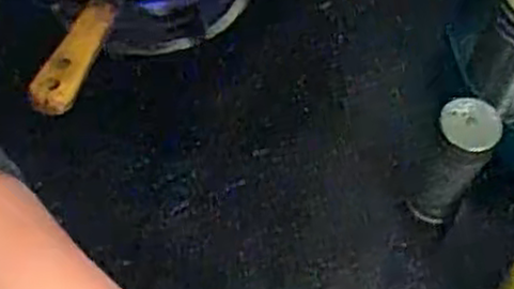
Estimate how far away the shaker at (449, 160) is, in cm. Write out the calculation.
Edge pixels: (479, 98), (434, 225)
Physical size ≈ 11.5 cm
Size in the image = sqrt((479 - 434)^2 + (225 - 98)^2) = 135 px
Focal length ≈ 800 px
Distance from the camera = focal length * physical size / size in the image = 800 * 11.5 / 135 = 68.1 cm
